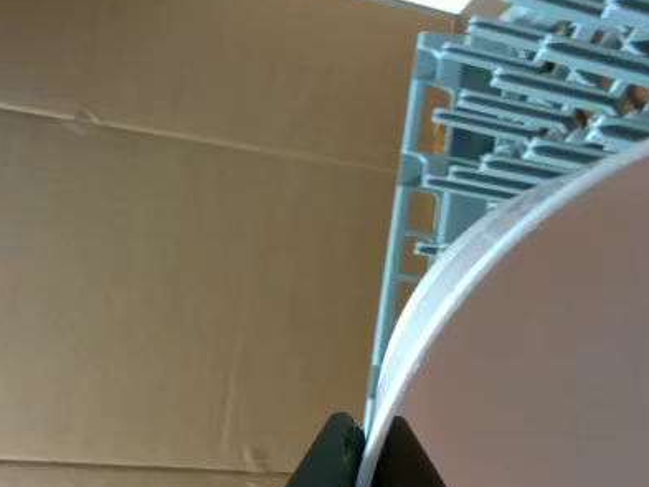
Give the depth of the spot at (142, 311) relative to the camera. Write numbers in words.
Sixty-two centimetres

Can you estimate how far the spot at (66, 466) is from the spot at (208, 189)? Write numbers in words.
Thirty-four centimetres

Quick check: how far is the spot at (157, 118) from the spot at (48, 388)? Write numbers in words.
Thirty-two centimetres

Looking at this photo, what's the depth of the spot at (48, 388)? Write numbers in words.
Sixty centimetres

